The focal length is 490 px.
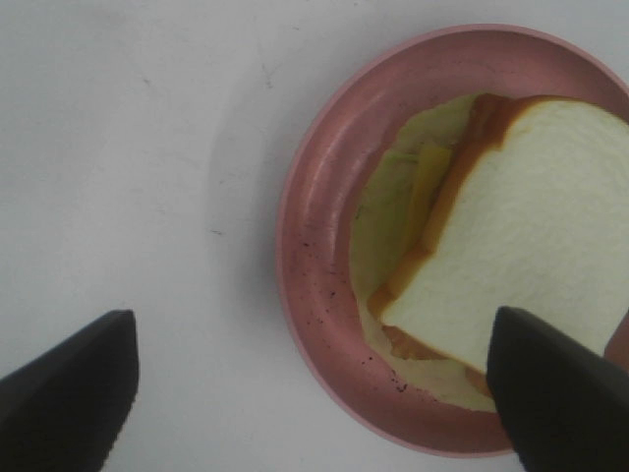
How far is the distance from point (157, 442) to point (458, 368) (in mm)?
157

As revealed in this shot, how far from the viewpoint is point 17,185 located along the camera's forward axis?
23.8cm

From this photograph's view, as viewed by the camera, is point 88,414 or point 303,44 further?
point 303,44

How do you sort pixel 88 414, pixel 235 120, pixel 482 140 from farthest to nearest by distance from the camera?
1. pixel 235 120
2. pixel 482 140
3. pixel 88 414

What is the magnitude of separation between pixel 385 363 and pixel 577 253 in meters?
0.110

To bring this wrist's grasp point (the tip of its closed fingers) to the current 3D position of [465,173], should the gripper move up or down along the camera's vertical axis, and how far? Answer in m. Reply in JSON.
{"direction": "up", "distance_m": 0.051}

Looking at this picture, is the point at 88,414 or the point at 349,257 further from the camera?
the point at 349,257

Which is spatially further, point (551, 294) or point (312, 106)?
point (312, 106)

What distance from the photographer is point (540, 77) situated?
0.262m

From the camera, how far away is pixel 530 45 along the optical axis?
0.246m

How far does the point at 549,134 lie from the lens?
22.0cm

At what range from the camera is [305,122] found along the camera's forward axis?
255 mm

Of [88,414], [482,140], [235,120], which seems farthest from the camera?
[235,120]

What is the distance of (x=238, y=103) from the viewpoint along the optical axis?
25.1 centimetres

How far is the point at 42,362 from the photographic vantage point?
9.0cm

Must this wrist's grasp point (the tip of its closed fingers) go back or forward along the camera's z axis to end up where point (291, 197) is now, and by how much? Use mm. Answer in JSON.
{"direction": "forward", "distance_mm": 118}

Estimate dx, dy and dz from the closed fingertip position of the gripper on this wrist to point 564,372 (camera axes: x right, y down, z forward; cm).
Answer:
(4.6, -0.3, -3.0)

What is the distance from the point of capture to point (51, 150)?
23.9cm

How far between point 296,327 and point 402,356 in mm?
55

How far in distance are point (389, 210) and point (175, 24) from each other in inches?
5.54

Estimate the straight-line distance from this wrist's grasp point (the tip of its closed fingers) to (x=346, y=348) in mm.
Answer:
147

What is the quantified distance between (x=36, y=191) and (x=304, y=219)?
130 millimetres

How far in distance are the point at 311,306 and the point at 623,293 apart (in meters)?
0.149

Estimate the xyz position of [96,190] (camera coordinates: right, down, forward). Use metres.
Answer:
(-0.107, -0.013, 0.243)

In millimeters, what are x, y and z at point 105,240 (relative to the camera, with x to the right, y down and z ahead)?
(-103, 12, 245)

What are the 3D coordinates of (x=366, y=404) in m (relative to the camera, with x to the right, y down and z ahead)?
(0.026, 0.094, 0.248)

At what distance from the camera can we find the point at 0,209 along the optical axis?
23.7 cm
